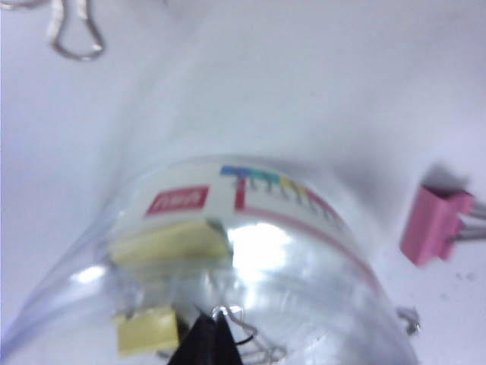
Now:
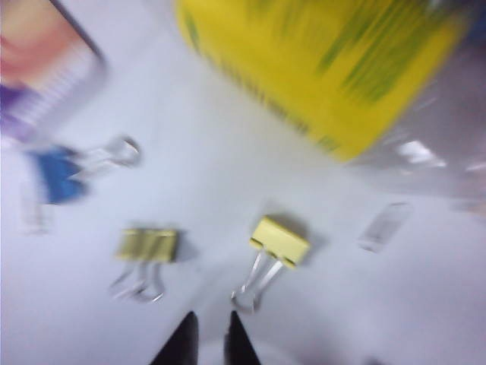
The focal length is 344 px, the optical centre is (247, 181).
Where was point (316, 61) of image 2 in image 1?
out of view
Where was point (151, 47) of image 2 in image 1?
out of view
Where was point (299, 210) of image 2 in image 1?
out of view
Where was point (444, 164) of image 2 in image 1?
out of view
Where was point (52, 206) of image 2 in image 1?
out of view
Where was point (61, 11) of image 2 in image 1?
out of view
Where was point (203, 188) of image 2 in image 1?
out of view
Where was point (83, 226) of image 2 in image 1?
out of view
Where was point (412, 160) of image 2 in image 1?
out of view
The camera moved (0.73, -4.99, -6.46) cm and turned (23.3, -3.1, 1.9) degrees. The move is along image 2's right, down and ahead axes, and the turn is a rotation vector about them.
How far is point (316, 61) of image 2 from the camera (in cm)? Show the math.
In image 1: out of view, so can't triangulate
Depth by eye ~ 11.2 cm
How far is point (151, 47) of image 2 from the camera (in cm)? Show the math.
In image 1: out of view, so can't triangulate
Depth by eye ~ 17.1 cm
